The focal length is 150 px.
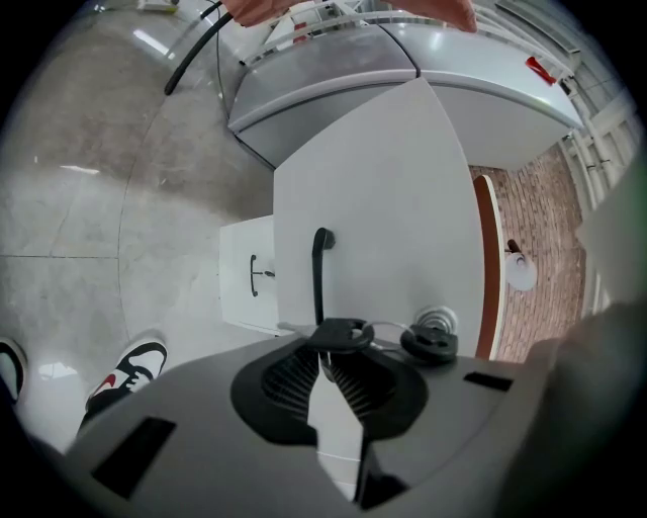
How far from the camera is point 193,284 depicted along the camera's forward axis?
373mm

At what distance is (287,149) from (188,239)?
547 mm

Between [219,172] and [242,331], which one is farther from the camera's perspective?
[242,331]

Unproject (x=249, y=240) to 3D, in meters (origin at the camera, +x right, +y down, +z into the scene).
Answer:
(-0.223, -0.053, 0.420)

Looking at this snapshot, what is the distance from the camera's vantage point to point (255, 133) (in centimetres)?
46.8

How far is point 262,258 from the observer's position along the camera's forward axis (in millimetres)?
400

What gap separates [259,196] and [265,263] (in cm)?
43.2

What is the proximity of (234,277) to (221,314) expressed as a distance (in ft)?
0.51

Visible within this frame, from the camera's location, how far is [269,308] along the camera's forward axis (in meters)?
0.39

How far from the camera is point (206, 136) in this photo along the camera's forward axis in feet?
1.19

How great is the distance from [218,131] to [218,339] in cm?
76.4

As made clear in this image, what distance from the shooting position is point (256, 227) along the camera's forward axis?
0.41m

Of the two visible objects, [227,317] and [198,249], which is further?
[227,317]

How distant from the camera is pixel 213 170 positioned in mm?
421

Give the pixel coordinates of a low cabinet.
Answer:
[254, 276]

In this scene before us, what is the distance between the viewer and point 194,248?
0.38 meters

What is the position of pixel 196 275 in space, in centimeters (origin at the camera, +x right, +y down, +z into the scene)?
(-39.3, 5.3, 38.5)

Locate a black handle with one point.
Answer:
[320,268]
